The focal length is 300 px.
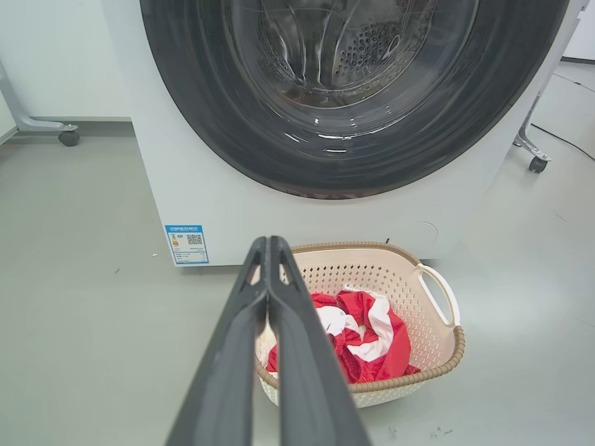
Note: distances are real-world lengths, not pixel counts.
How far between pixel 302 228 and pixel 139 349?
14.35 inches

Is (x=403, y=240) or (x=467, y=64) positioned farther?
(x=403, y=240)

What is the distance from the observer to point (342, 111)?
484 millimetres

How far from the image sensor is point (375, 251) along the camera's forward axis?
0.542 meters

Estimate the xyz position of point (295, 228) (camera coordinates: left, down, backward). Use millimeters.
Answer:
(4, 11, -584)

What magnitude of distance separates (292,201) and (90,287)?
448mm

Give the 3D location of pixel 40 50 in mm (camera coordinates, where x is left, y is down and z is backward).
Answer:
(870, -594, -927)

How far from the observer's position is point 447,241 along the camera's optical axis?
0.659 meters

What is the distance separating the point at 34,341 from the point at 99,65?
94.5 cm

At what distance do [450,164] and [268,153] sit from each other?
31.2 centimetres

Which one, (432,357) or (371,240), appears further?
(371,240)

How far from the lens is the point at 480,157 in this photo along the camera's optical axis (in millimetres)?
538

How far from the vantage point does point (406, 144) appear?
489 mm

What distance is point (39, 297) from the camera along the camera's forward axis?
52.9 centimetres

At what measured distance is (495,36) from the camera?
41.1cm

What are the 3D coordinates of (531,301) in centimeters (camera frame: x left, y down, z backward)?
(-49.0, 16.5, -66.3)

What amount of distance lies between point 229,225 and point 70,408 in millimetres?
383

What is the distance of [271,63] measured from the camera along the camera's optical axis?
1.424ft

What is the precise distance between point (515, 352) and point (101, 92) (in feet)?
4.626

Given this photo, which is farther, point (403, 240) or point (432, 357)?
point (403, 240)

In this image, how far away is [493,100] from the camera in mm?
451
